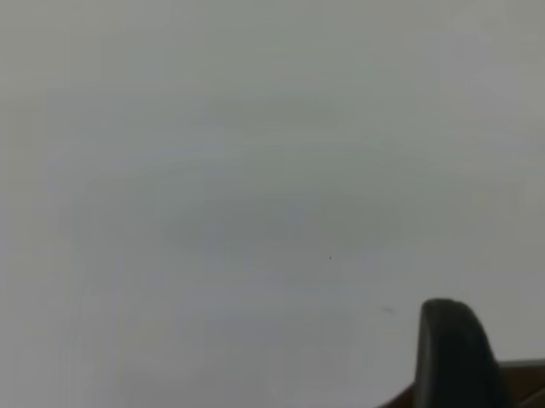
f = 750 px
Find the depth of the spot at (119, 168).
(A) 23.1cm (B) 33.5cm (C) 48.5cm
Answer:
C
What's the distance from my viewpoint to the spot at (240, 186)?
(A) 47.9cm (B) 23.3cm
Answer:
A
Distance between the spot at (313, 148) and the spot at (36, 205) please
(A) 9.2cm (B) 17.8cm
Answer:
B
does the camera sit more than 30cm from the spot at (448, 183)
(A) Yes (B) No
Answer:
A
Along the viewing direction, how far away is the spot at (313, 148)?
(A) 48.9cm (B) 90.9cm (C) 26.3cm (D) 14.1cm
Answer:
A
